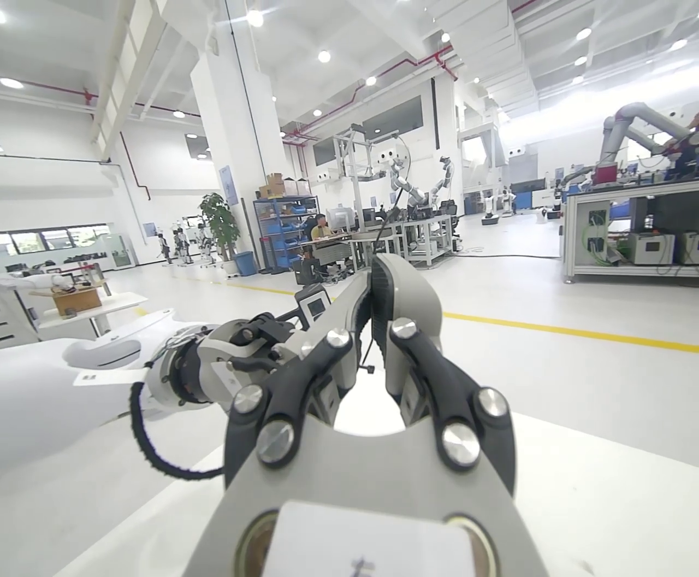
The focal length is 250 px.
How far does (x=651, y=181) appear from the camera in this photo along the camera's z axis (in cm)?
237.3

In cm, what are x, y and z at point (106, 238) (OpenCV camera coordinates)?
(-673.5, -80.2, 620.4)

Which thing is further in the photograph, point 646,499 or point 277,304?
point 277,304

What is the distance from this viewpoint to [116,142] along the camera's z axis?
20.441 feet

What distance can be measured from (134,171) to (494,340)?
352.00 inches

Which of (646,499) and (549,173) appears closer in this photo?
(646,499)

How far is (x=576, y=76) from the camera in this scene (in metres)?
5.447

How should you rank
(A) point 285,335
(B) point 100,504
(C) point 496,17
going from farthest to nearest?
(C) point 496,17
(B) point 100,504
(A) point 285,335

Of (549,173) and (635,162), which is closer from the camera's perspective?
(635,162)

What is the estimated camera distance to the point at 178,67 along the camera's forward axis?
185.47 inches

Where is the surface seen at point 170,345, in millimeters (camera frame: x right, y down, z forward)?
(-180, 68, 219)

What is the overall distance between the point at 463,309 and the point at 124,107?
7.558 m

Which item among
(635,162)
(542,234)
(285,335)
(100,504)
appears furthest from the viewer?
(542,234)

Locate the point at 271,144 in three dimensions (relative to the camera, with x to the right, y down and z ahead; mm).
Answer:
(-1814, -2286, 4421)

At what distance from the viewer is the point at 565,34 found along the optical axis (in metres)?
4.460

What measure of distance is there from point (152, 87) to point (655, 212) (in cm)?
853.7

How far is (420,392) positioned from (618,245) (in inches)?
136.62

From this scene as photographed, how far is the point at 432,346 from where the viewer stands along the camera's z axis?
0.082m

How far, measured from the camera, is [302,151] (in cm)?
724.9

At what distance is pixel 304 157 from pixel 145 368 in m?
8.049

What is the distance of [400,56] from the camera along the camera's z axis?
5.086 m

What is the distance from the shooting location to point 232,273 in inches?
201.32

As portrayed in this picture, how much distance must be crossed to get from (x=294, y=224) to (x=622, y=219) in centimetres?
467.4
